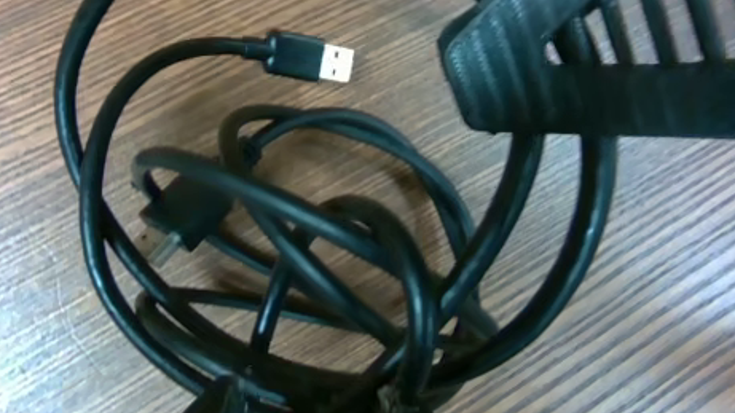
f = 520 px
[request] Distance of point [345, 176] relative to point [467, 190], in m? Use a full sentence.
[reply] The segment joining point [467, 190] and point [345, 176] has a length of 0.052 m.
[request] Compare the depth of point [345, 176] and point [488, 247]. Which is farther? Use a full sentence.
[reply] Of point [345, 176] and point [488, 247], the one sitting further away is point [345, 176].
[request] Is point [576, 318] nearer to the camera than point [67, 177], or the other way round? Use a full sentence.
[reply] Of point [576, 318] and point [67, 177], the one nearer the lens is point [67, 177].
